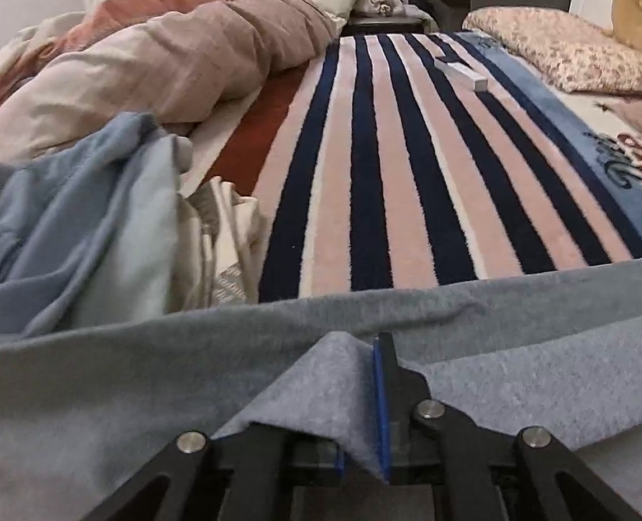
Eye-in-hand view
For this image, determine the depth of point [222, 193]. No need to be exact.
Looks like 278 millimeters.
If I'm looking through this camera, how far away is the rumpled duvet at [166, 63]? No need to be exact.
371 millimeters or so.
